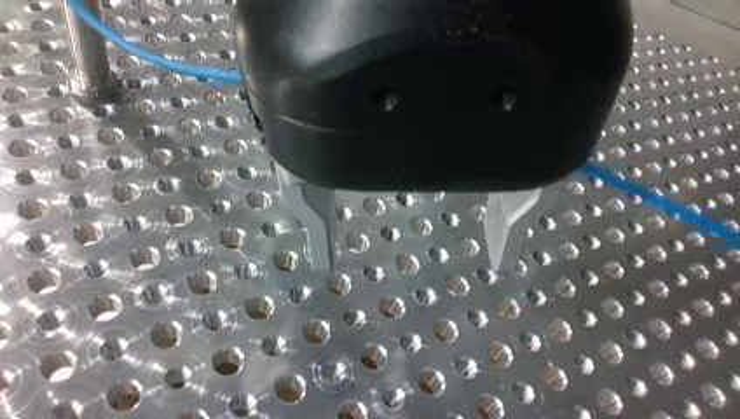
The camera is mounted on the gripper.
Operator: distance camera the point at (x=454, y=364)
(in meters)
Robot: The distance between the lens and the point at (x=454, y=364) is 0.176m.
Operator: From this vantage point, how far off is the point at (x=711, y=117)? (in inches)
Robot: The distance from the camera to the point at (x=711, y=117) is 12.5in.
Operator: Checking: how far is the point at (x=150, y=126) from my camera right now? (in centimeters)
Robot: The camera is separated from the point at (x=150, y=126) by 20.7cm.
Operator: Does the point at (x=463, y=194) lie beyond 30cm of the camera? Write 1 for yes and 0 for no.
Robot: 0
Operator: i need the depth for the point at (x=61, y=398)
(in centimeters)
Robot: The camera is separated from the point at (x=61, y=398) by 14.1cm.
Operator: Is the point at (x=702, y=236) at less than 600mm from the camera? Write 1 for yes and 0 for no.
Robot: 1
